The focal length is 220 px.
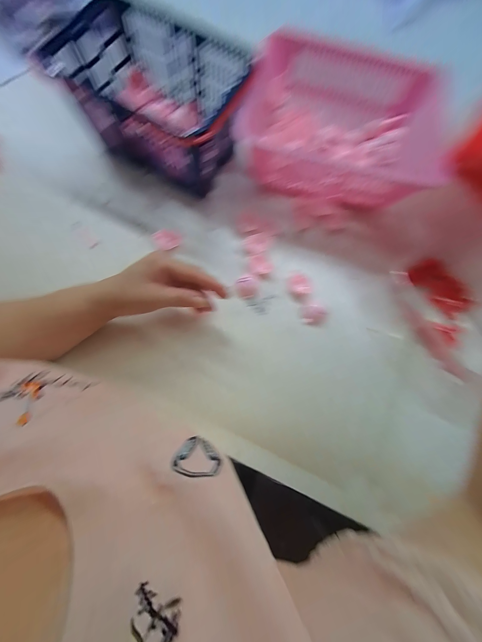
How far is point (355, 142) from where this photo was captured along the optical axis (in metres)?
0.39

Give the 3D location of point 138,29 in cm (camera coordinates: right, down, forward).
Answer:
(-14.3, -40.8, 31.4)

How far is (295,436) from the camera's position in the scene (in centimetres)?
29.2

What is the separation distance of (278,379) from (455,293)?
0.30 metres

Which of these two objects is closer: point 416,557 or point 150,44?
point 416,557

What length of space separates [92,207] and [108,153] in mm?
92

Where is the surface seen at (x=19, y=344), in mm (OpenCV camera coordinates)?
(-222, 24, 226)

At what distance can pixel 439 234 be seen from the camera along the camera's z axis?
0.38 meters

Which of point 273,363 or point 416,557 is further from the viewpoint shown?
point 273,363

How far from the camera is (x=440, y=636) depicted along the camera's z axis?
10.9 cm

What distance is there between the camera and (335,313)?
32.6cm

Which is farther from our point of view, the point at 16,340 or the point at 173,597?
the point at 16,340

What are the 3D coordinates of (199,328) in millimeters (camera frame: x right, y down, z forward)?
(-58, 11, 314)

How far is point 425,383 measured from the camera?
0.31 meters

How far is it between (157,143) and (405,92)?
0.38 m

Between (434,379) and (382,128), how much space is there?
405 millimetres

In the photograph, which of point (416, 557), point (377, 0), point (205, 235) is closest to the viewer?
point (416, 557)

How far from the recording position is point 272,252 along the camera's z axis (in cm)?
33.4

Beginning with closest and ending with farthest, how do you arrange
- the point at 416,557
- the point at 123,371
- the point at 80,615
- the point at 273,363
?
the point at 80,615 < the point at 416,557 < the point at 123,371 < the point at 273,363

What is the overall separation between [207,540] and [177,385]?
16.5 cm

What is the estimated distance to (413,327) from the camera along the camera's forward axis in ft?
1.07

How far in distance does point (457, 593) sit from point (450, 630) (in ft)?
0.06

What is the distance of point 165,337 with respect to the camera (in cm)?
30.8
